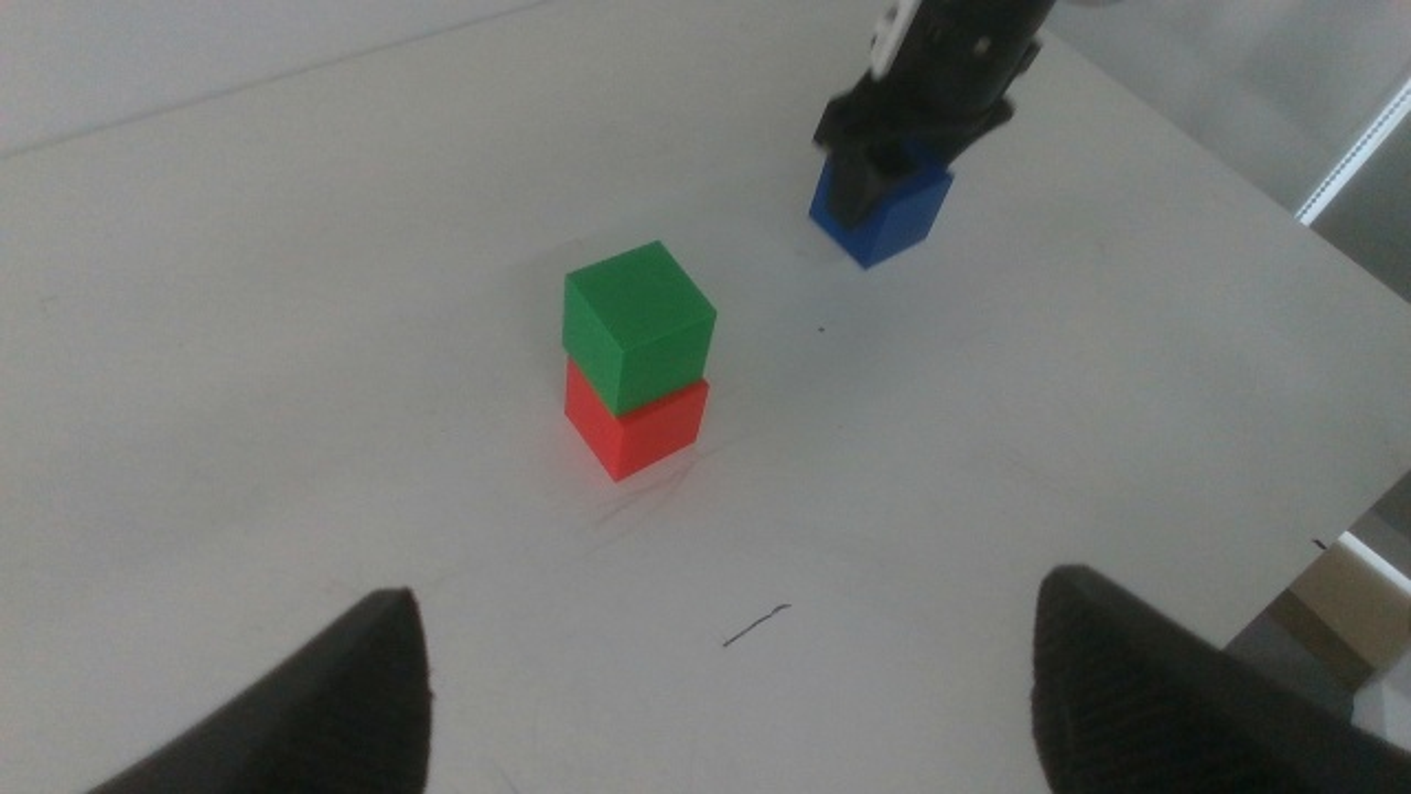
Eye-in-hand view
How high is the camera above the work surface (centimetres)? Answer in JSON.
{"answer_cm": 44.0}
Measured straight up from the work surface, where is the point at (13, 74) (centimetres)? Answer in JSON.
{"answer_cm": 8.4}
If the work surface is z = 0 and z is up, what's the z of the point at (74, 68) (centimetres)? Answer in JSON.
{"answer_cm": 7.7}
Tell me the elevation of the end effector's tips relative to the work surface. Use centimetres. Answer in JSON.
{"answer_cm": 32.8}
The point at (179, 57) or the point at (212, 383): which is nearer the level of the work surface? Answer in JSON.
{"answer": "point at (212, 383)"}
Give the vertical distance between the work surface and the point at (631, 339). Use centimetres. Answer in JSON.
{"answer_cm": 11.4}
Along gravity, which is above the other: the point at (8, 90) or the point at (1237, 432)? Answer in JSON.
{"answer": "point at (8, 90)"}
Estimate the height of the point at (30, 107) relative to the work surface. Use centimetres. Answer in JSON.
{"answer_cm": 6.1}
